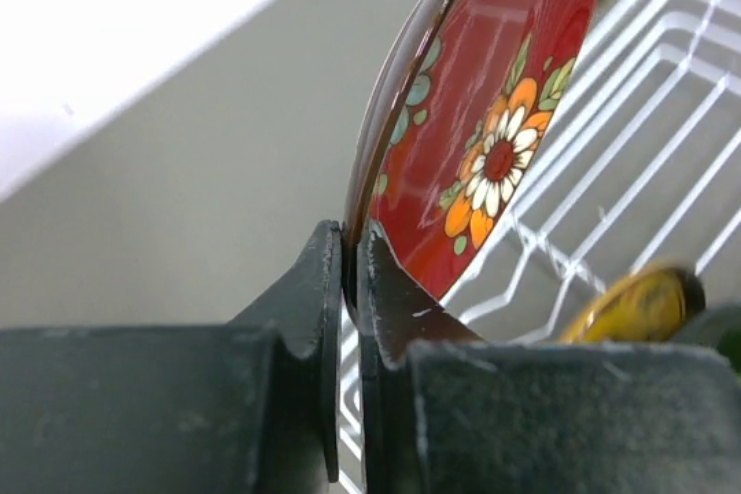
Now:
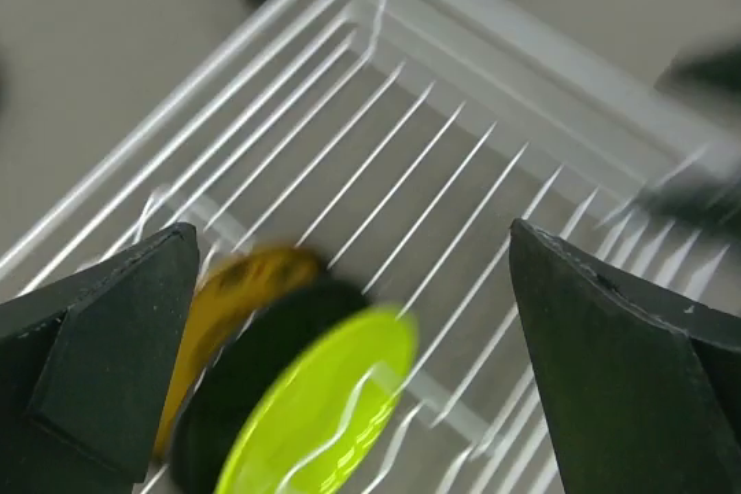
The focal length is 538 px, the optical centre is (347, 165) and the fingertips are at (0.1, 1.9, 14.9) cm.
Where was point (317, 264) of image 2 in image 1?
[682, 285]
